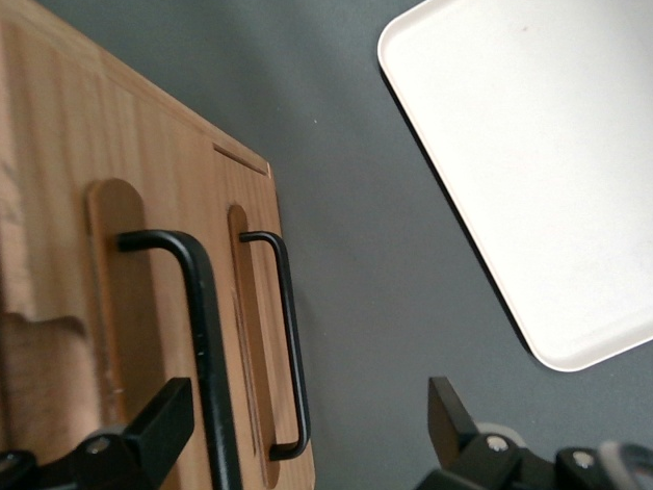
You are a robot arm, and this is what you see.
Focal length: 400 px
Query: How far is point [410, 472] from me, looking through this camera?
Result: Looks like 41.7cm.
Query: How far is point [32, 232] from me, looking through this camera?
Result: Looks like 11.6cm.
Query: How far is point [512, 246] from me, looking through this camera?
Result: Looks like 39.0cm.
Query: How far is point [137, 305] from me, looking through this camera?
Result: Looks like 15.4cm.
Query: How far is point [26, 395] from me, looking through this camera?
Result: Looks like 11.4cm.
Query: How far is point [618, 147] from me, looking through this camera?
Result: Looks like 37.3cm.
